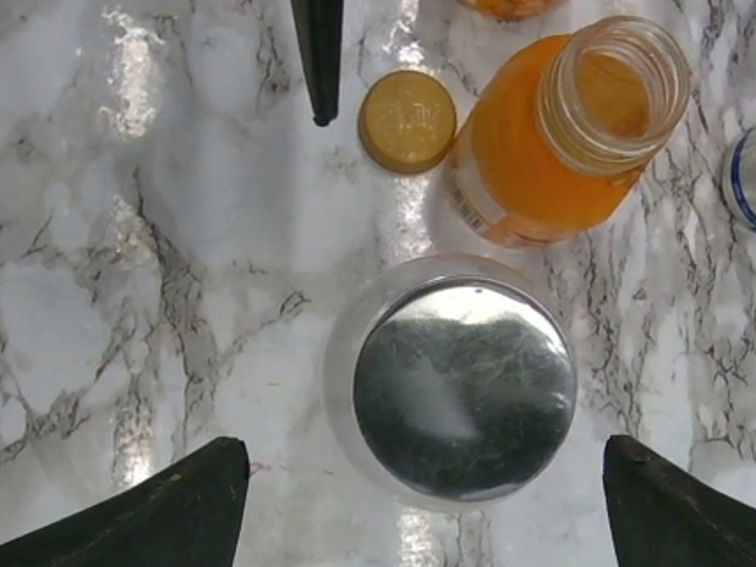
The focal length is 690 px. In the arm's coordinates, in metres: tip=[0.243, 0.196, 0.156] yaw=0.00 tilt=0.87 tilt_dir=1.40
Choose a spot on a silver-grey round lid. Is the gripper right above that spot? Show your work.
Silver-grey round lid: pixel (464, 395)
Going straight down, the gripper lands at: (414, 446)
Offset right in the image ≈ 0.011 m
Offset up in the image ≈ 0.012 m
Image right, in the arm's axes = (cos(yaw), sin(yaw)) = (cos(0.00), sin(0.00)) = (1.000, 0.000)
Image up, in the arm's axes = (-sin(yaw), cos(yaw)) = (0.000, 1.000)
Move = offset right × image right + offset up × image up = 0.011 × (1.000, 0.000) + 0.012 × (0.000, 1.000) = (0.011, 0.012) m
Goal = tip + move = (0.243, 0.196) + (0.011, 0.012) = (0.254, 0.208) m
Distance to move = √(0.011² + 0.012²) = 0.016 m
Lined up (within 0.02 m)? 0.016 < 0.02, so yes
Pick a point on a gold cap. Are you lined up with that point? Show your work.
Gold cap: pixel (407, 117)
Going straight down, the gripper lands at: (414, 446)
Offset right in the image ≈ 0.016 m
Offset up in the image ≈ 0.117 m
Image right, in the arm's axes = (cos(yaw), sin(yaw)) = (cos(0.00), sin(0.00)) = (1.000, 0.000)
Image up, in the arm's axes = (-sin(yaw), cos(yaw)) = (0.000, 1.000)
Move = offset right × image right + offset up × image up = 0.016 × (1.000, 0.000) + 0.117 × (0.000, 1.000) = (0.016, 0.117) m
Goal = tip + move = (0.243, 0.196) + (0.016, 0.117) = (0.259, 0.313) m
Distance to move = √(0.016² + 0.117²) = 0.118 m
Lined up (within 0.02 m)? 0.118 ≥ 0.02, so no
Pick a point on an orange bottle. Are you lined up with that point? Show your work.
Orange bottle: pixel (577, 113)
Going straight down, the gripper lands at: (414, 446)
Offset right in the image ≈ 0.048 m
Offset up in the image ≈ 0.086 m
Image right, in the arm's axes = (cos(yaw), sin(yaw)) = (cos(0.00), sin(0.00)) = (1.000, 0.000)
Image up, in the arm's axes = (-sin(yaw), cos(yaw)) = (0.000, 1.000)
Move = offset right × image right + offset up × image up = 0.048 × (1.000, 0.000) + 0.086 × (0.000, 1.000) = (0.048, 0.086) m
Goal = tip + move = (0.243, 0.196) + (0.048, 0.086) = (0.291, 0.282) m
Distance to move = √(0.048² + 0.086²) = 0.098 m
Lined up (within 0.02 m)? 0.098 ≥ 0.02, so no
